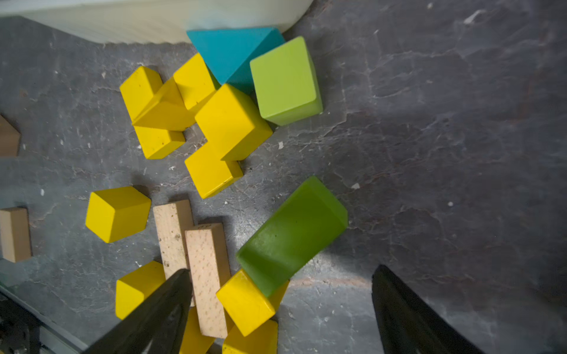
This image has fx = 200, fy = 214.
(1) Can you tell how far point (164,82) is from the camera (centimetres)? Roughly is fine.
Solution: It's 16 cm away.
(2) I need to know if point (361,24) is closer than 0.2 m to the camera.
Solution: yes
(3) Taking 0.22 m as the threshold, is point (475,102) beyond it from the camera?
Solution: no
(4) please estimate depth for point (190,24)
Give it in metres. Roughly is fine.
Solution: It's roughly 0.11 m from the lens.
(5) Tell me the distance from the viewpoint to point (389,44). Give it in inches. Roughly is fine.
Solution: Maybe 4 in.
